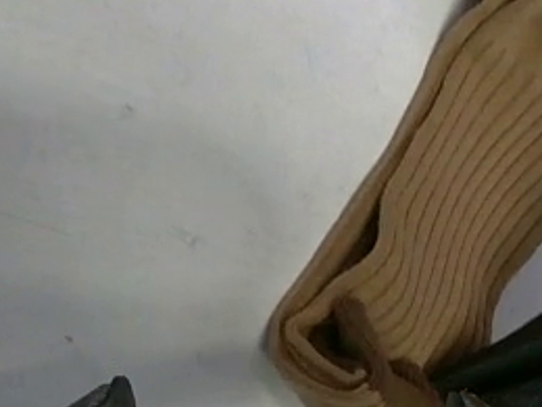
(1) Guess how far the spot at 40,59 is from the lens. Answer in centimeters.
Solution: 15.9
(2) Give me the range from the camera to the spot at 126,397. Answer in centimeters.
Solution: 14.2
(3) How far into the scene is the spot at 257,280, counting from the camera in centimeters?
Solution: 20.2
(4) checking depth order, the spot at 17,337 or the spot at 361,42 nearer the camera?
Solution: spot at 17,337
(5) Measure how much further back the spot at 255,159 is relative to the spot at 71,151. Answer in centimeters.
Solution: 3.0
